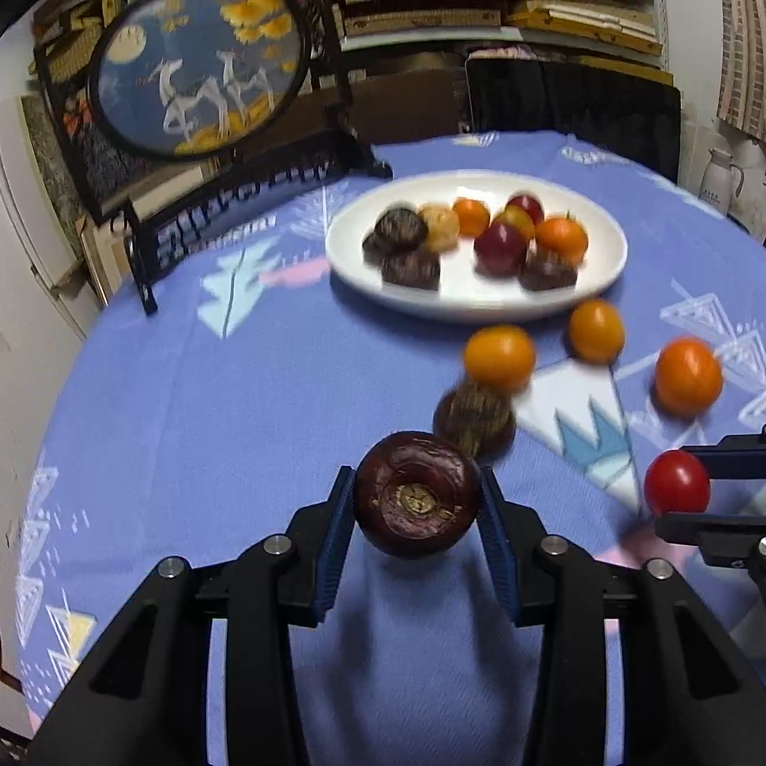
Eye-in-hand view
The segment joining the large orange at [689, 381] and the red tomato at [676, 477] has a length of 8.2 centimetres.
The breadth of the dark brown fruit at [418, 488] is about 3.8 centimetres.
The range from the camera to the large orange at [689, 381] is 15.8 centimetres.
